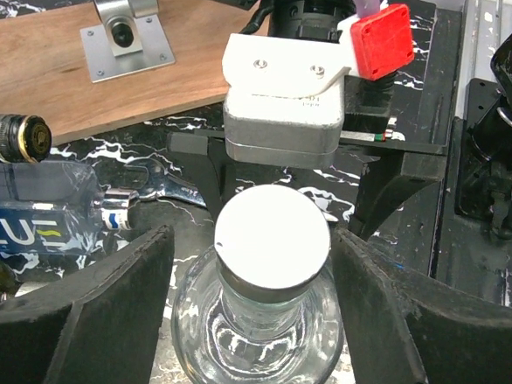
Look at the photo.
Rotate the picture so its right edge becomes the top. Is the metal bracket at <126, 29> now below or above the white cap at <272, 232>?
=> below
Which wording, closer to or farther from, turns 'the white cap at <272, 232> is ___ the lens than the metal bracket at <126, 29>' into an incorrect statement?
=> farther from
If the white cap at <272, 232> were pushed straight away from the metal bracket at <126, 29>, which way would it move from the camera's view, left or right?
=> right
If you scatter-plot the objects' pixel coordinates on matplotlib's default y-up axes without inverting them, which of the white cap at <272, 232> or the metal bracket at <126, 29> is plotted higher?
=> the white cap
